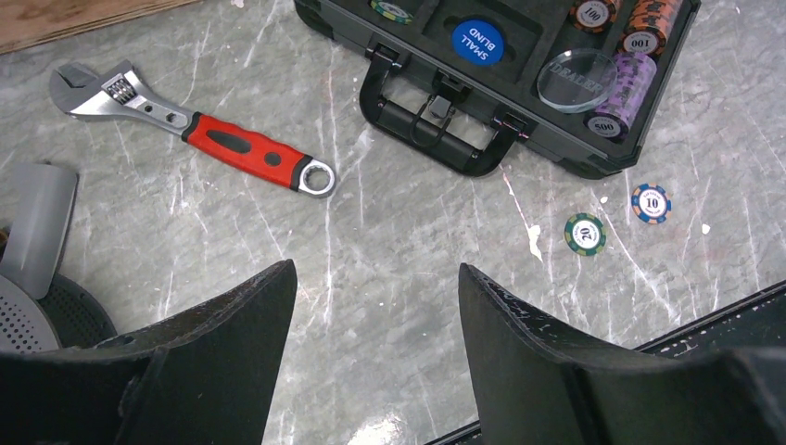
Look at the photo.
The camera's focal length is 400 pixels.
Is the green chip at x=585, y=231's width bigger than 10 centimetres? no
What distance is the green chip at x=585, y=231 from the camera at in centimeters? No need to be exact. roughly 37 centimetres
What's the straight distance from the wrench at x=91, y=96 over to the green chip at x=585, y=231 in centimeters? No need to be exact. roughly 45 centimetres
